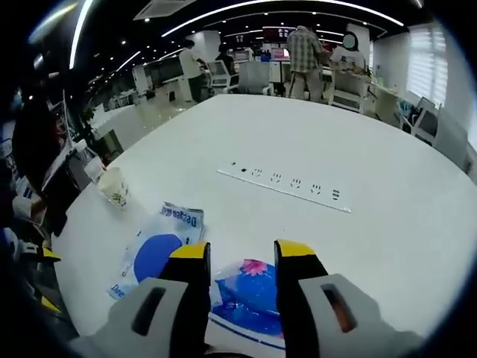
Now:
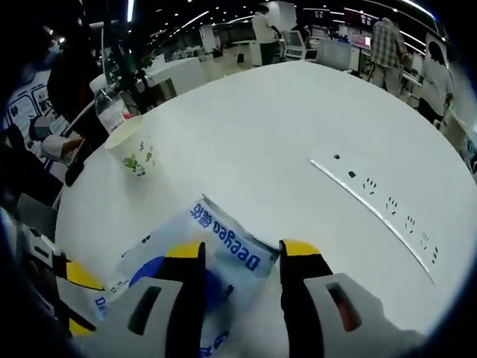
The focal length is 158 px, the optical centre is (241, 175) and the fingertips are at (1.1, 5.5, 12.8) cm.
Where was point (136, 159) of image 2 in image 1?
[120, 194]
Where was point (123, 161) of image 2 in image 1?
[112, 196]
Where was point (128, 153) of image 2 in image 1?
[115, 190]
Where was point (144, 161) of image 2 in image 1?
[124, 195]
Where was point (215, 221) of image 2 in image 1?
[171, 211]
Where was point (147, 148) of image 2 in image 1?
[125, 186]
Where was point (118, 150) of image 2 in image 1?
[109, 188]
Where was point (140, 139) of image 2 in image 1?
[121, 181]
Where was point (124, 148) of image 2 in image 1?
[113, 186]
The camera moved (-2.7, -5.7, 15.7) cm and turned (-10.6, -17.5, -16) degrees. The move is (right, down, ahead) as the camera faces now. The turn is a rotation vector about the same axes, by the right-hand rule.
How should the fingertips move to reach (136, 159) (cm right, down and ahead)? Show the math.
Same point in image 1: (120, 194)
Lens distortion: too large to triangulate
Depth ≈ 17.7 cm
Right of the camera ≈ -14.2 cm
Down from the camera ≈ -2.1 cm
Offset = (right, down, depth) - fingertips = (-14.2, -2.1, 17.7) - (1.1, 5.5, 12.8) = (-15.3, -7.6, 4.9) cm
Between the fingers? no
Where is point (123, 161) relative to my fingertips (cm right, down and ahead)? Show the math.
Same point in image 1: (112, 196)
Lens distortion: too large to triangulate
Depth ≈ 16.9 cm
Right of the camera ≈ -16.0 cm
Down from the camera ≈ -1.9 cm
Offset = (right, down, depth) - fingertips = (-16.0, -1.9, 16.9) - (1.1, 5.5, 12.8) = (-17.1, -7.4, 4.1) cm
Between the fingers? no
